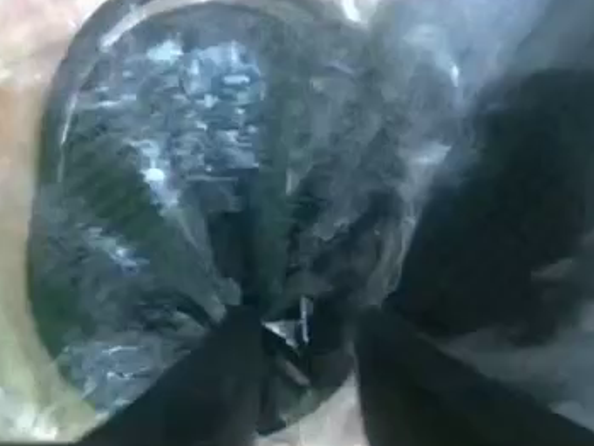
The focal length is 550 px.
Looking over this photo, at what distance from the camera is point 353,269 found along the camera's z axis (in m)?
0.112

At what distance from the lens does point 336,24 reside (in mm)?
109

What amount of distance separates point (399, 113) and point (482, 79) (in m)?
0.017

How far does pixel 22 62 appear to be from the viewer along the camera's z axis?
108 millimetres

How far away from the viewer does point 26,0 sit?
0.350ft

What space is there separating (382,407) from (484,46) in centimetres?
7.1

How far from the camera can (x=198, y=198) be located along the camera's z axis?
0.363 feet

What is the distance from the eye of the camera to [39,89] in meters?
0.109

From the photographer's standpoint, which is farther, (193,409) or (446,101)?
(446,101)

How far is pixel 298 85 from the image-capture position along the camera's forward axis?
10.9cm

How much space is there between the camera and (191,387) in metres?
0.069

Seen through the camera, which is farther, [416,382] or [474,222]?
[474,222]

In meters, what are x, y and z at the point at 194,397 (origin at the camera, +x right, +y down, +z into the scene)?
(-0.013, 0.021, 0.066)

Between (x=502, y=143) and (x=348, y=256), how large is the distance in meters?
0.038

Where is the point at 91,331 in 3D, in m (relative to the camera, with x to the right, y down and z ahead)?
(-0.044, 0.023, 0.115)

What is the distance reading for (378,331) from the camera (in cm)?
9.4

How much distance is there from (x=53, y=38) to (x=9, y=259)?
4.7cm

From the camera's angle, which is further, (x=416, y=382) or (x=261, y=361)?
(x=261, y=361)

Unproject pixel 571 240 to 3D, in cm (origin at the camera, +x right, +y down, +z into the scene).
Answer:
(5.4, 0.4, 11.3)

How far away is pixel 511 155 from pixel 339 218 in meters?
0.036
